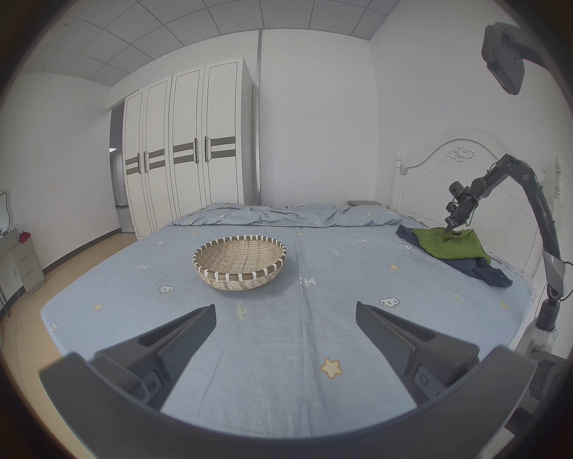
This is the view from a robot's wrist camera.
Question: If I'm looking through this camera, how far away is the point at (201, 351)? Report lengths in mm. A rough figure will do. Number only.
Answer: 215

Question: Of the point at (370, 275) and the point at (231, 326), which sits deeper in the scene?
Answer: point at (370, 275)

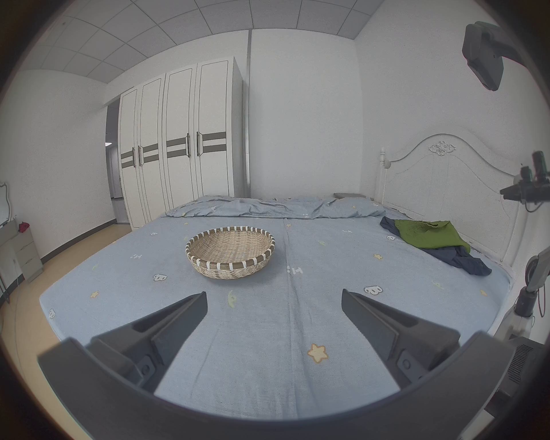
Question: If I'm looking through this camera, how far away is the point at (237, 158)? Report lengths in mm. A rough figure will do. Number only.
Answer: 1521

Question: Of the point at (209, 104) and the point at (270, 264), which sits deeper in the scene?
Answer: point at (209, 104)

